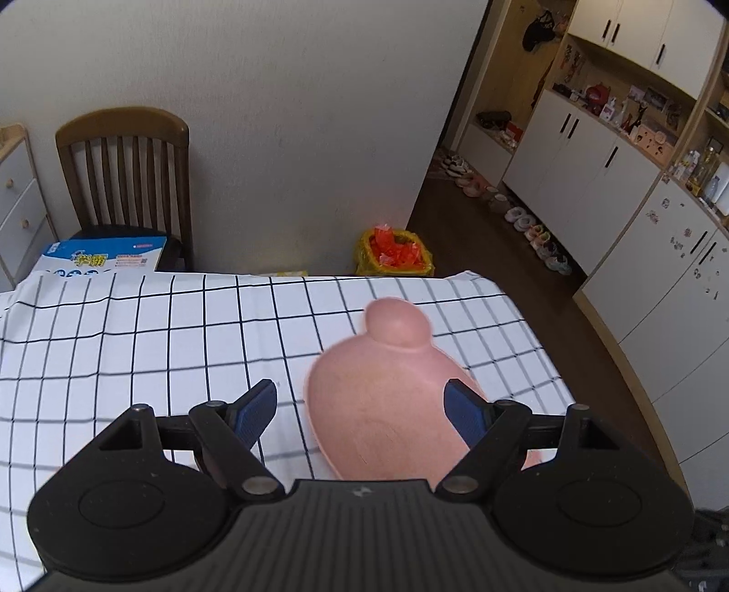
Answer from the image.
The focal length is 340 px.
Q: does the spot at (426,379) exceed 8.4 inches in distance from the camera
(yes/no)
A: yes
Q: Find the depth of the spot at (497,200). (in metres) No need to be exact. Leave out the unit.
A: 2.22
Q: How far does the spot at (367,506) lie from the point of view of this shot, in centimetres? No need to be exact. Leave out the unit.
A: 5
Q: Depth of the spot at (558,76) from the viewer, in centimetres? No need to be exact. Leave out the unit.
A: 161
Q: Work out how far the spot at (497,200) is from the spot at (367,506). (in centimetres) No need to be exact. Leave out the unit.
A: 250
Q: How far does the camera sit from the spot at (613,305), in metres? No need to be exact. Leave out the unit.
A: 1.53
